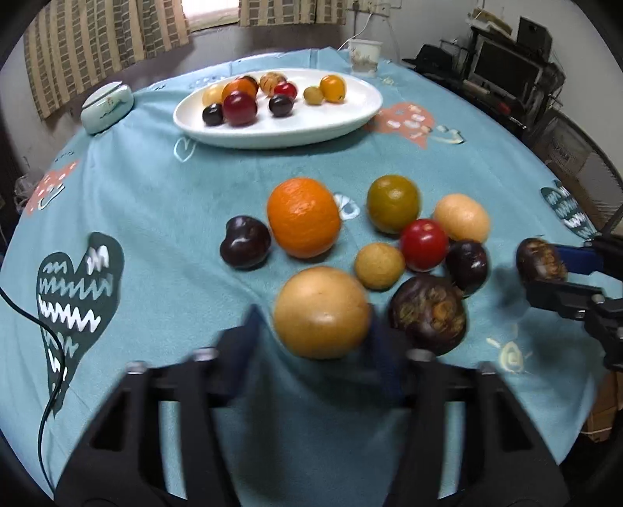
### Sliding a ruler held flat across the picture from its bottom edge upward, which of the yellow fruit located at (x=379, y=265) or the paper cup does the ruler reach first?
The yellow fruit.

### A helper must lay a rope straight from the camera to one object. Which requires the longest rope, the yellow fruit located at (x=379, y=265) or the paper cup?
The paper cup.

